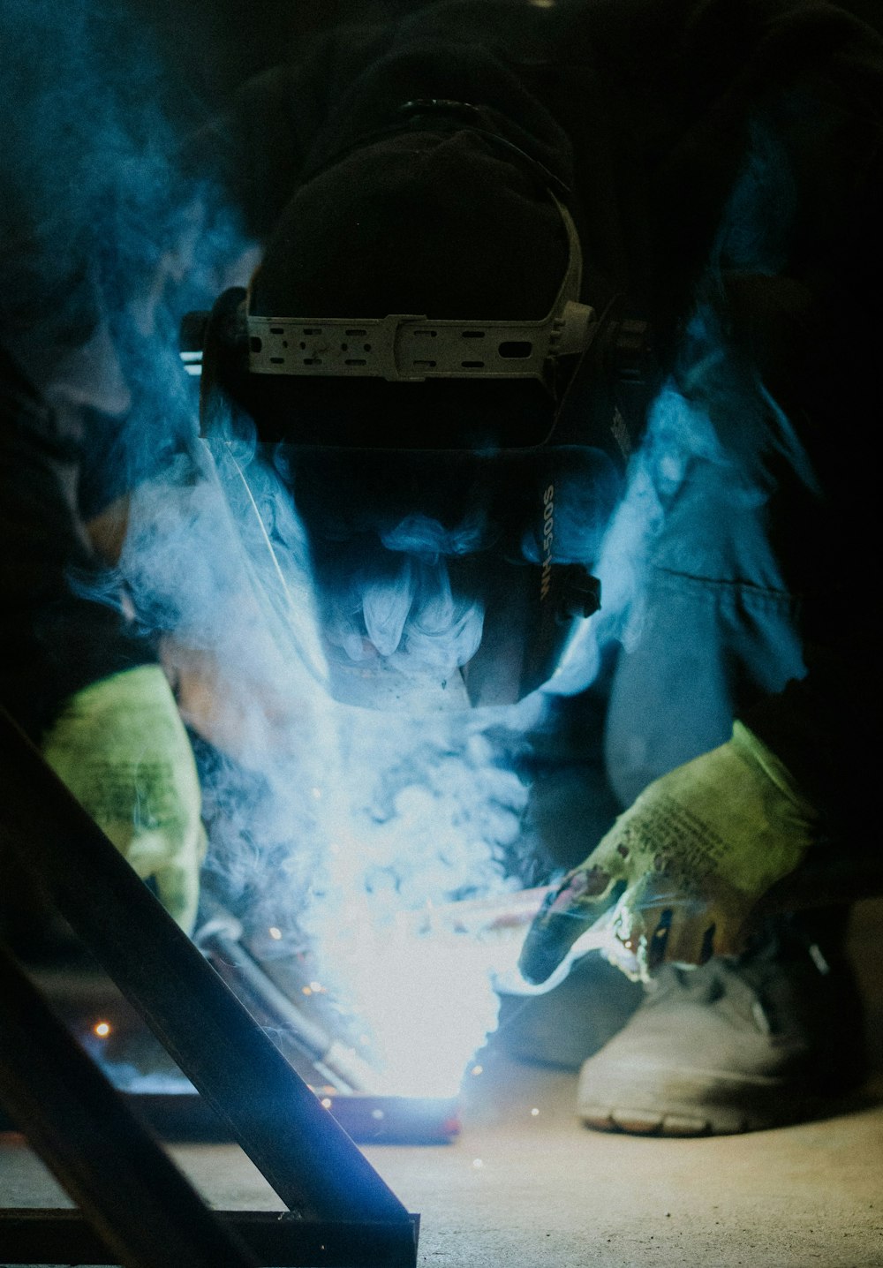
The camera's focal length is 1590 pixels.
The distance from the camera to the yellow welding glove at (x=680, y=864) comes out to 40.9 in.
Comparing how far the welding helmet at (x=434, y=411) and the work boot at (x=735, y=1040) are from the camera, the nearer is the welding helmet.
The distance separating the spot at pixel (x=445, y=882) and the yellow welding glove at (x=680, y=864) is roughly 9.1 in.
Looking at the spot at pixel (x=682, y=739) and the spot at pixel (x=29, y=766), the one further back is the spot at pixel (x=682, y=739).
From the camera's viewpoint, the closer of the spot at pixel (x=445, y=882) and the spot at pixel (x=798, y=222) is the spot at pixel (x=798, y=222).
The vector from the welding helmet at (x=434, y=411) to the work boot at (x=735, y=1040) has a length of 19.9 in.
